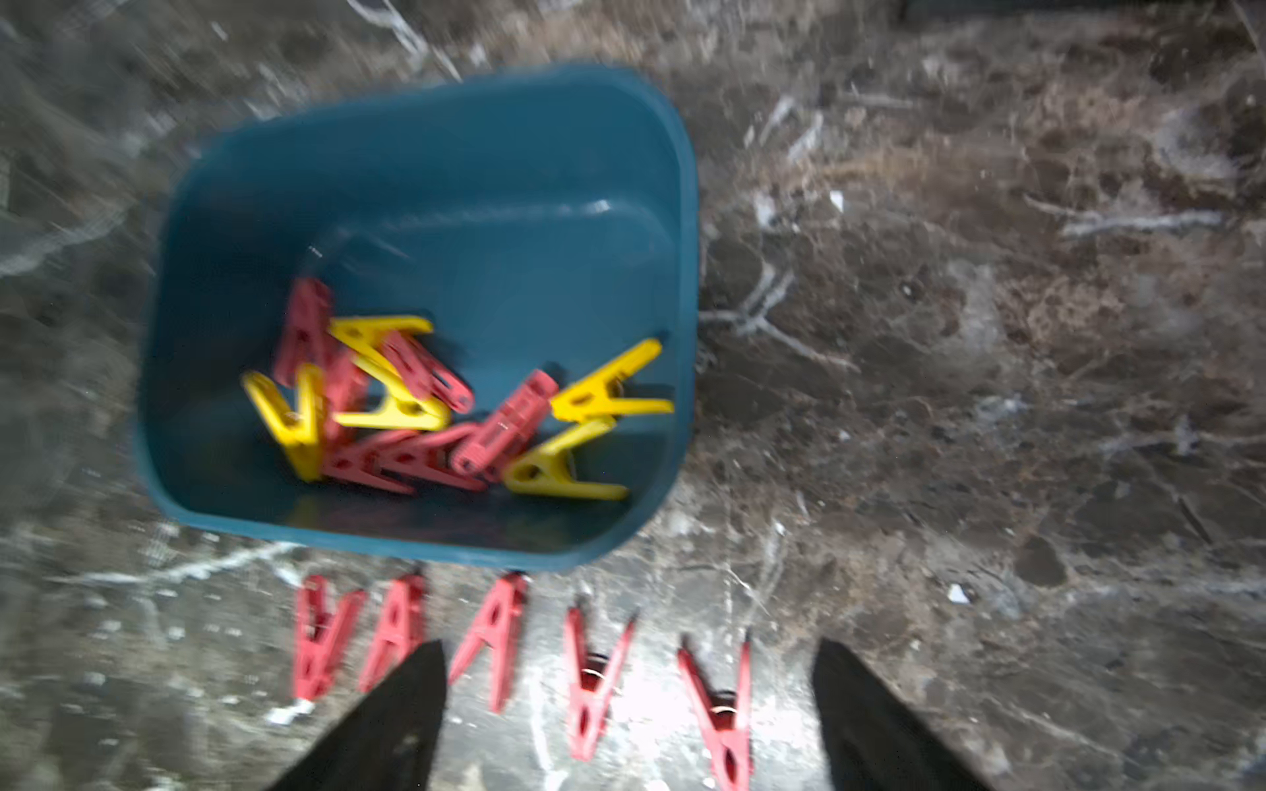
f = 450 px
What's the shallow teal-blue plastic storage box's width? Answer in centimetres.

16.3

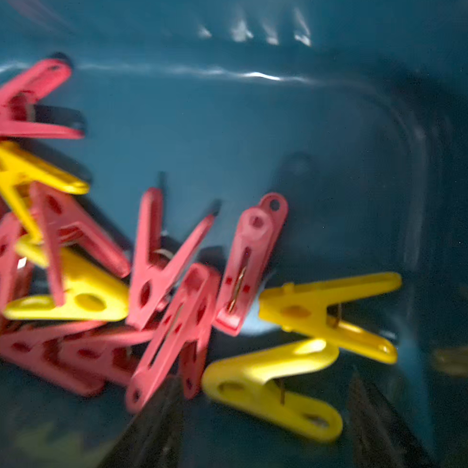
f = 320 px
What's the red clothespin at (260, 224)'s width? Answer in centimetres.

1.4

